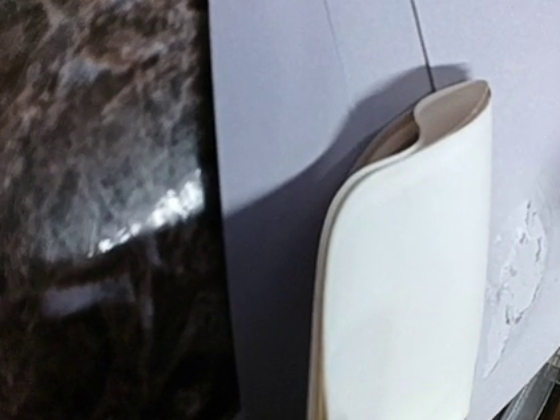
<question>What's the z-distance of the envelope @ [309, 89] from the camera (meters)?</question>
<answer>0.061 m.</answer>
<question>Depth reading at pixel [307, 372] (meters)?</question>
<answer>0.080 m.</answer>
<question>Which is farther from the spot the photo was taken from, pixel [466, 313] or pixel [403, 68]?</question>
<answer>Pixel [466, 313].</answer>
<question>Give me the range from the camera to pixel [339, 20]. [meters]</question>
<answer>0.061 m.</answer>
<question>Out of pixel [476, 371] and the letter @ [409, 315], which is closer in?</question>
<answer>The letter @ [409, 315].</answer>
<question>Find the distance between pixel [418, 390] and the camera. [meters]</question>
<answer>0.106 m.</answer>
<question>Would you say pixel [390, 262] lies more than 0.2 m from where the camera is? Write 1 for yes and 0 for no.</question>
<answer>0</answer>
